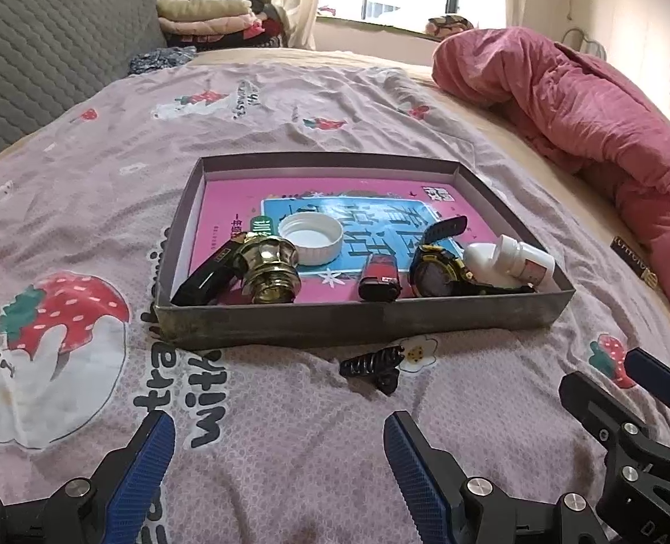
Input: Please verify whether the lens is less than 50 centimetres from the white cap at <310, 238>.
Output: Yes
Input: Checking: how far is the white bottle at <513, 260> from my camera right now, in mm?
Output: Approx. 235 millimetres
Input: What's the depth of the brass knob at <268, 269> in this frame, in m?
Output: Approx. 0.206 metres
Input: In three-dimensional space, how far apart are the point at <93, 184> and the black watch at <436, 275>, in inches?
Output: Approx. 14.7 inches
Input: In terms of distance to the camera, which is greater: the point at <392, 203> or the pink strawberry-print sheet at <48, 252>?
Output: The point at <392, 203>
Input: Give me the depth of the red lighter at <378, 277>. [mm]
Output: Approx. 201 millimetres
